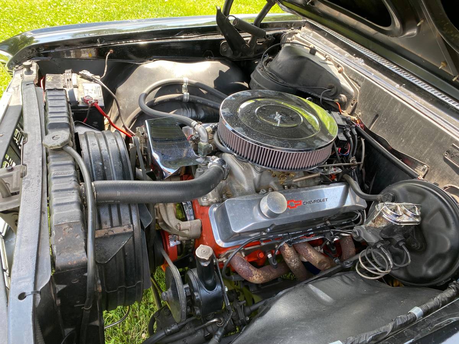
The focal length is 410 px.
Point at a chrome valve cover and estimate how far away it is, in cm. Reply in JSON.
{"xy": [294, 216], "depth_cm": 124.1}
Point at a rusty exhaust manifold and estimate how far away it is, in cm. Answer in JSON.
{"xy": [290, 262], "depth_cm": 131.3}
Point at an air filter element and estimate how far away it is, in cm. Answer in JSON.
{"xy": [277, 130], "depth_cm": 120.7}
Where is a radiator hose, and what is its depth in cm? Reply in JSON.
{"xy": [160, 188], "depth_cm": 107.8}
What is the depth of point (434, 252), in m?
1.119
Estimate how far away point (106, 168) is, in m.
1.194
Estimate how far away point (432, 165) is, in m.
1.291
